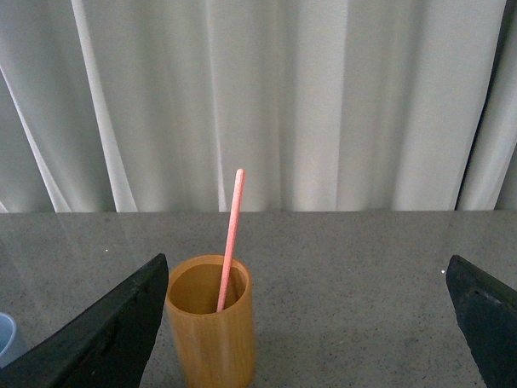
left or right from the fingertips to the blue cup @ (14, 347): left
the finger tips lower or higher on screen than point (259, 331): higher
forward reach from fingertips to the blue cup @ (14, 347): 0.108 m
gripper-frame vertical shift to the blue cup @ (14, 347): down by 0.198 m
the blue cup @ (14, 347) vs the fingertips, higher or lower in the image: lower
